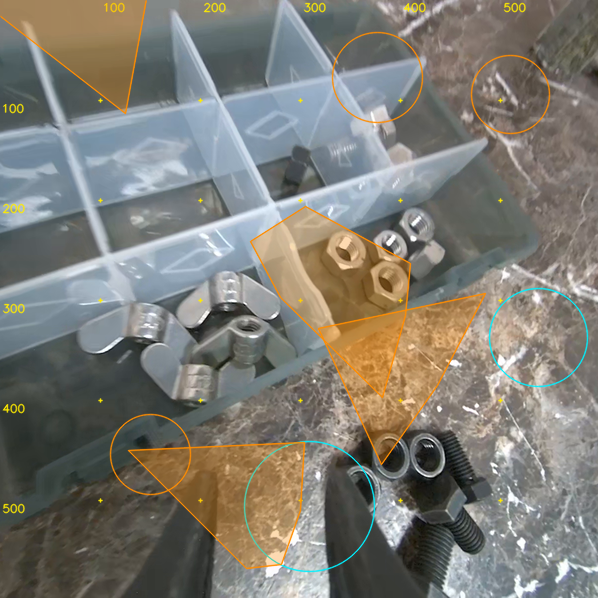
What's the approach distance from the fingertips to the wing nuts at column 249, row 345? about 74 mm
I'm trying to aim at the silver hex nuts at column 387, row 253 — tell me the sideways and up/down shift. 80 mm to the right / 11 mm up
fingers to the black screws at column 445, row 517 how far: about 117 mm
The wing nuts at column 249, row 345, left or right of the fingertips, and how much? 9 mm to the left
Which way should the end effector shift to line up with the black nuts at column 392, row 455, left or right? right
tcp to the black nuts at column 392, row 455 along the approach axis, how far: about 64 mm
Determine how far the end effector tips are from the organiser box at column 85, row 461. about 67 mm
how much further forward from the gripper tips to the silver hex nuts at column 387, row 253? about 150 mm
